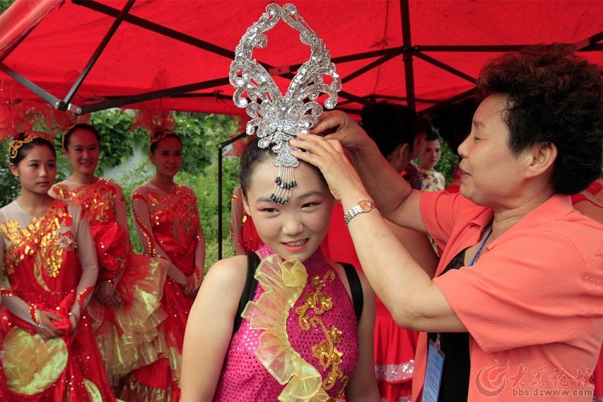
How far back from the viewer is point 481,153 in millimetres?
1449

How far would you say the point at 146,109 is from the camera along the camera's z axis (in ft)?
15.8

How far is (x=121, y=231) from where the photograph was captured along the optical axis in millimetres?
3953

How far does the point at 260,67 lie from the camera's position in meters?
1.47

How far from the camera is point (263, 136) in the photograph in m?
1.47

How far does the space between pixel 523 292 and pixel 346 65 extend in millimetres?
3410

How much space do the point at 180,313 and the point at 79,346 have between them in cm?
104

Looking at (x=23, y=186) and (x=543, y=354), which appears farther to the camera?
(x=23, y=186)

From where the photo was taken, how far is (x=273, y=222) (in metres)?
1.45

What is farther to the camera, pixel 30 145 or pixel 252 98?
pixel 30 145

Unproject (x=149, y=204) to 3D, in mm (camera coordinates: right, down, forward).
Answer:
(-1227, 29, 4535)

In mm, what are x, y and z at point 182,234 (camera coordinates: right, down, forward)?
(-988, 276, 4637)

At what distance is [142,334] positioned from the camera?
4.01m

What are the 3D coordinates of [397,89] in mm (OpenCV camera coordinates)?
(910, -1055, 5309)

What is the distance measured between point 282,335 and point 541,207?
2.43 ft

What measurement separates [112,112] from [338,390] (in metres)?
8.37

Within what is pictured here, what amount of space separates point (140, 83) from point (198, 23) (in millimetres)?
1257

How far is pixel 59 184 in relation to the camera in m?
4.26

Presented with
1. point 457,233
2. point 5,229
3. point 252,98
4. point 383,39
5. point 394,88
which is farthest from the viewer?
point 394,88

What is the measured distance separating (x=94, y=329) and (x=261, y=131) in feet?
9.67

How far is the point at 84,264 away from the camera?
3469 millimetres

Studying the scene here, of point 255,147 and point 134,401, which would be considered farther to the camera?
point 134,401

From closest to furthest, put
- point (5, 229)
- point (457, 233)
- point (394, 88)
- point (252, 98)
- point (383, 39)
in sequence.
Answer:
point (252, 98) → point (457, 233) → point (5, 229) → point (383, 39) → point (394, 88)
